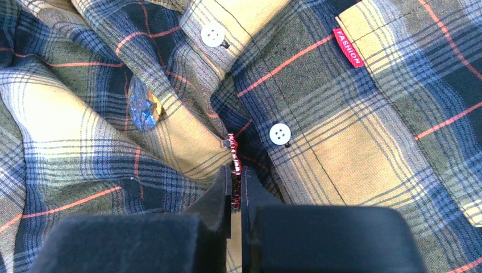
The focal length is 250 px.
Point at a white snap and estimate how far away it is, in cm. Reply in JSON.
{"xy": [280, 132], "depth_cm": 13.9}
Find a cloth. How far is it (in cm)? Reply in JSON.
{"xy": [126, 98], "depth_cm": 17.0}
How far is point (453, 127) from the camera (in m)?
0.121
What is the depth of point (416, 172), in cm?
12.2
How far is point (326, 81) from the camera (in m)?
0.133
